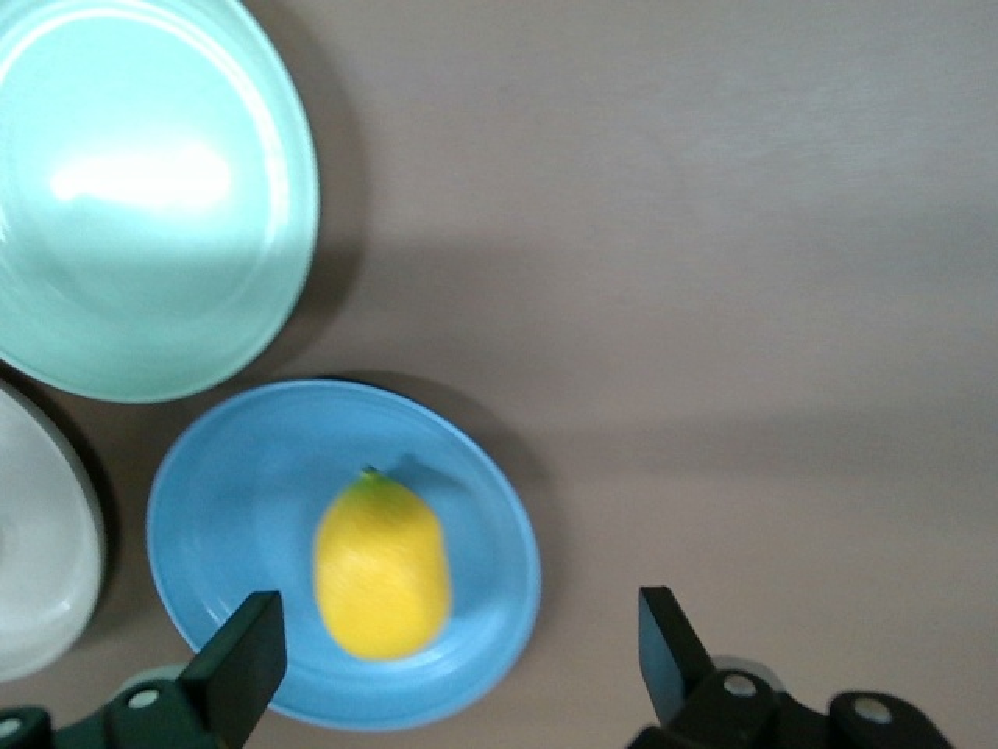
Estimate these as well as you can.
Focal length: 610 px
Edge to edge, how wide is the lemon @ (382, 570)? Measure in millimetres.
about 59 millimetres
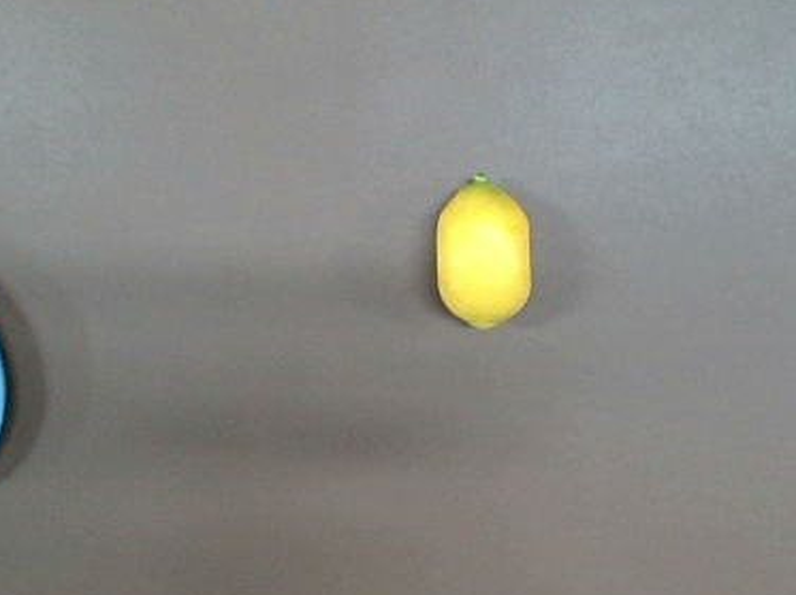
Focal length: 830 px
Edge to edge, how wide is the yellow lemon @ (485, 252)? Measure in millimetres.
about 57 millimetres
